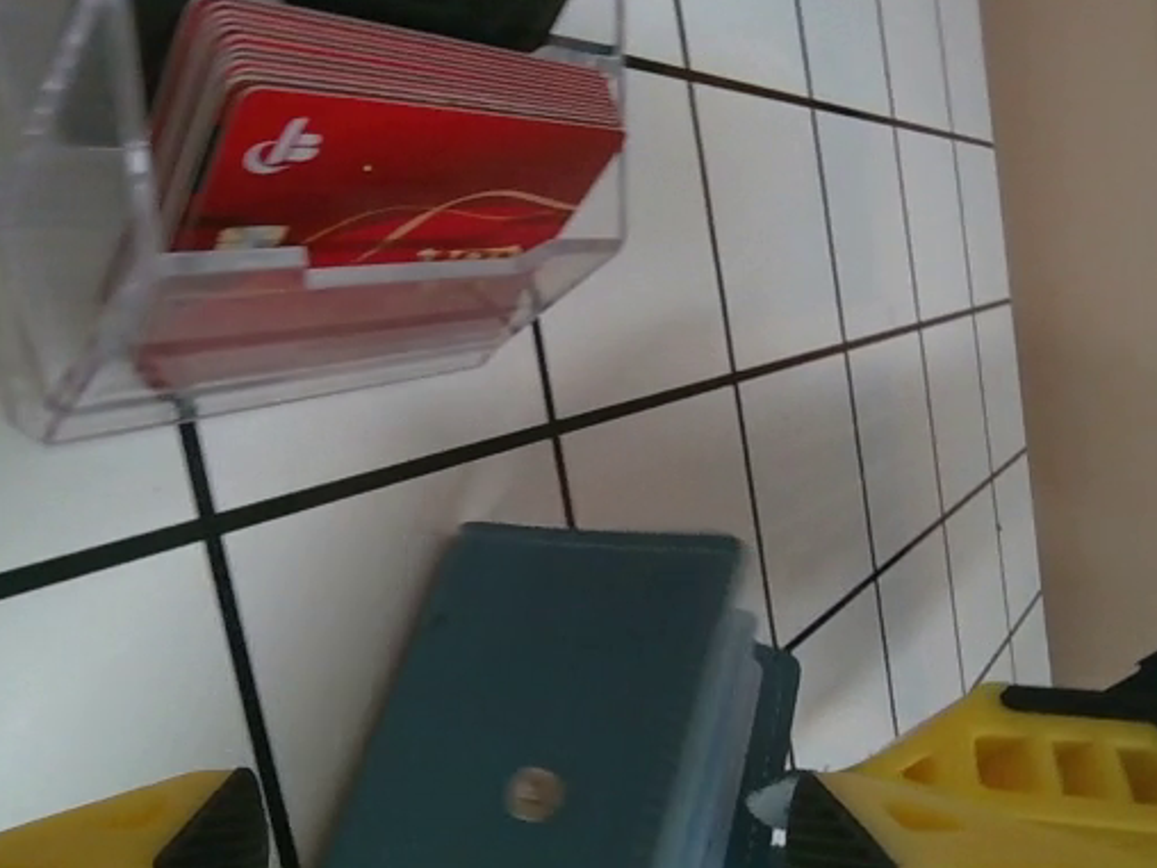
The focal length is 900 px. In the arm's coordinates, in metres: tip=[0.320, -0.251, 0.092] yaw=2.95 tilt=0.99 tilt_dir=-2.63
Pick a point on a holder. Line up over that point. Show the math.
Holder: pixel (28, 12)
Spot straight below the gripper: (136, 727)
Gap right in the picture ≈ -0.024 m
Gap up in the picture ≈ 0.114 m
Picture right, in the arm's axes = (cos(yaw), sin(yaw)) = (cos(2.95), sin(2.95)) = (-0.982, 0.190)
Picture up, in the arm's axes = (-sin(yaw), cos(yaw)) = (-0.190, -0.982)
Move = gap right × picture right + gap up × picture up = -0.024 × (-0.982, 0.190) + 0.114 × (-0.190, -0.982) = (0.002, -0.117) m
Target = tip + move = (0.320, -0.251) + (0.002, -0.117) = (0.322, -0.368) m
Length of the move = √(0.002² + (-0.117)²) = 0.117 m
Lined up before the move (within 0.02 m)? 0.117 ≥ 0.02, so no
